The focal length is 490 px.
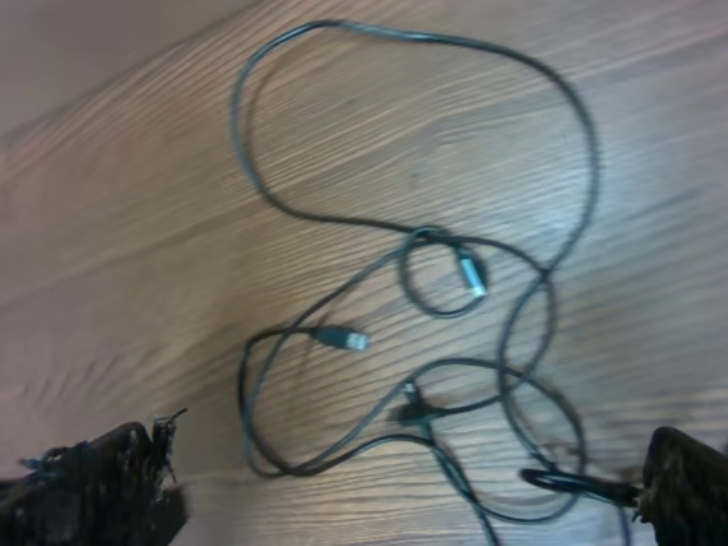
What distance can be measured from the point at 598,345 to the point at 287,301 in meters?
0.24

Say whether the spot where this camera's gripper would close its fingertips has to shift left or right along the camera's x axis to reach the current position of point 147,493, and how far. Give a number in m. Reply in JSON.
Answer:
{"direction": "left", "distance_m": 0.048}

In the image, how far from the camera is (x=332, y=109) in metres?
0.39

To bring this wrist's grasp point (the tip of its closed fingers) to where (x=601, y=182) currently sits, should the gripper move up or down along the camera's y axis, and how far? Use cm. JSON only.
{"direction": "up", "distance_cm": 9.4}

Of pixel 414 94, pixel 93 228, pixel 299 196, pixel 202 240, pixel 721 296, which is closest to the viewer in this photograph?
pixel 721 296

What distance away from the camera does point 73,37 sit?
454 mm

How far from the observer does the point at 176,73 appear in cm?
45.4

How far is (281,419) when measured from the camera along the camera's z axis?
0.41m

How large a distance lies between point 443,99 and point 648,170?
14.9cm

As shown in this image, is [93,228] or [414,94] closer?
[414,94]

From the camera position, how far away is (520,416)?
1.091 ft

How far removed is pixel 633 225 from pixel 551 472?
0.573ft

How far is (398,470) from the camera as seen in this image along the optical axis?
1.210 feet

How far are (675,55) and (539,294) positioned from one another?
17.6cm

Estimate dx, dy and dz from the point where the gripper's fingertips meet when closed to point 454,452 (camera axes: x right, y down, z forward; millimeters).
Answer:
(57, 96, 257)

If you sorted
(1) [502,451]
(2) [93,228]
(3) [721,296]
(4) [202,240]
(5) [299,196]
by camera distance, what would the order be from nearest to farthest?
(3) [721,296] → (1) [502,451] → (5) [299,196] → (4) [202,240] → (2) [93,228]

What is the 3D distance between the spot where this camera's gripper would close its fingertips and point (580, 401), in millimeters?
266

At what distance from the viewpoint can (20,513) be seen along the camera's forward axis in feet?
0.21

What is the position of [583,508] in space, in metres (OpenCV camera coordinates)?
(0.147, 0.158, 0.316)

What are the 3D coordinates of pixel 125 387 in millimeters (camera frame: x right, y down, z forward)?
(-221, 106, 477)

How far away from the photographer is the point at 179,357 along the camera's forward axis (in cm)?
45.1

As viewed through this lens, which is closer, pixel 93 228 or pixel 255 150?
pixel 255 150

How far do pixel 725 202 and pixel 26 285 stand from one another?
0.62 meters

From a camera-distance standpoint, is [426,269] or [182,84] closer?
[426,269]

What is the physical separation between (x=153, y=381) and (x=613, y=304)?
1.289ft

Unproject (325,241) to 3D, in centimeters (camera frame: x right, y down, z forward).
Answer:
(-2.9, -2.5, 39.3)

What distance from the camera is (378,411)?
1.232 ft
